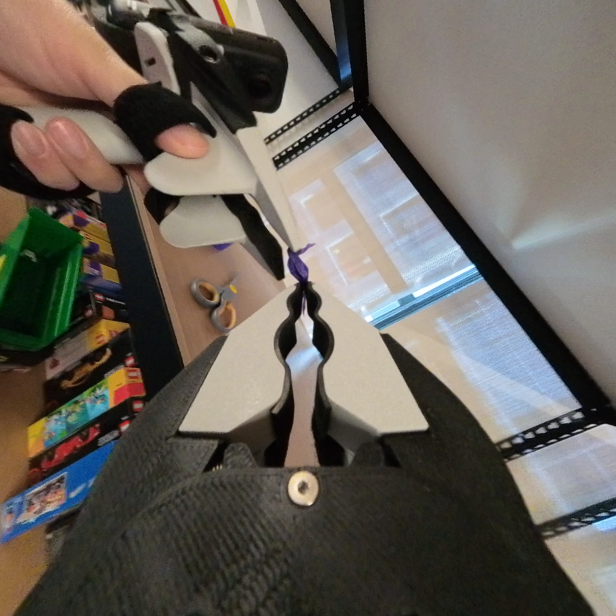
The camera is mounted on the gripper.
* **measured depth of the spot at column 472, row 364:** 72 centimeters
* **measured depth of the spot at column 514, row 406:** 68 centimeters
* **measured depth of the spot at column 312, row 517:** 5 centimeters
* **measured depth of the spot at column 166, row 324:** 29 centimeters
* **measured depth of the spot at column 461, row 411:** 7 centimeters
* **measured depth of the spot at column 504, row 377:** 69 centimeters
